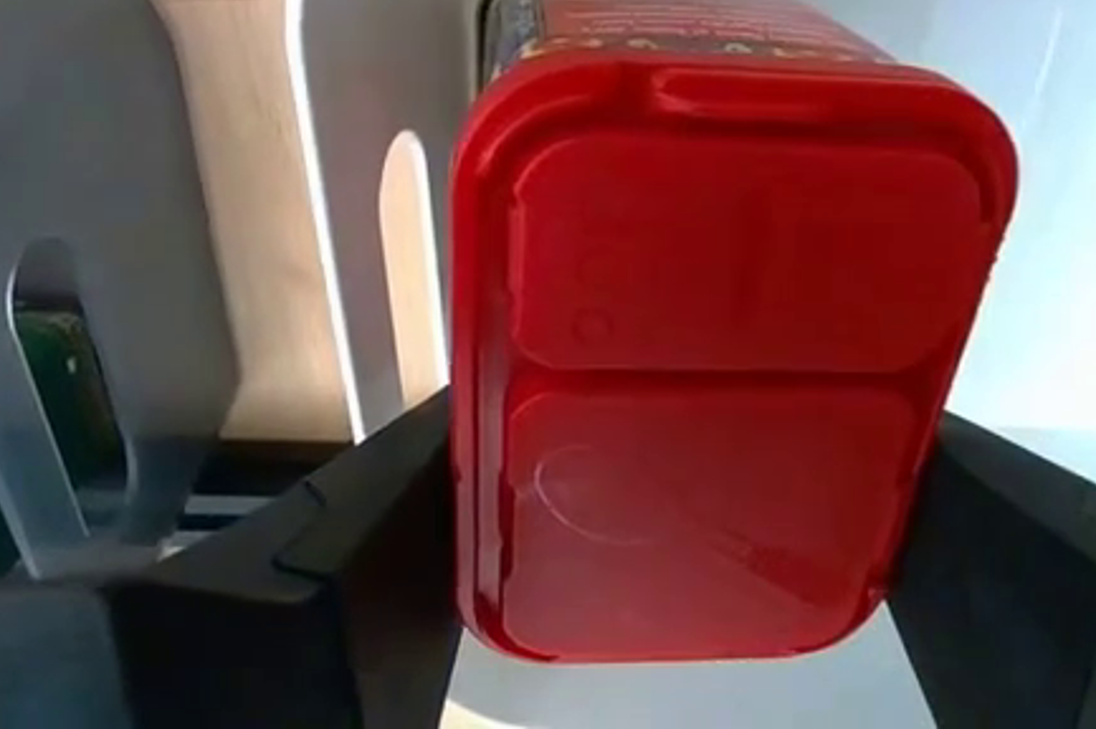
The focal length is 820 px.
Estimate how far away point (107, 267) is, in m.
0.143
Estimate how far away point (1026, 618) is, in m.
0.069
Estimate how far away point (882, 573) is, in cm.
8.4
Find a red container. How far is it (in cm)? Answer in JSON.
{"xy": [737, 183], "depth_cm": 6.3}
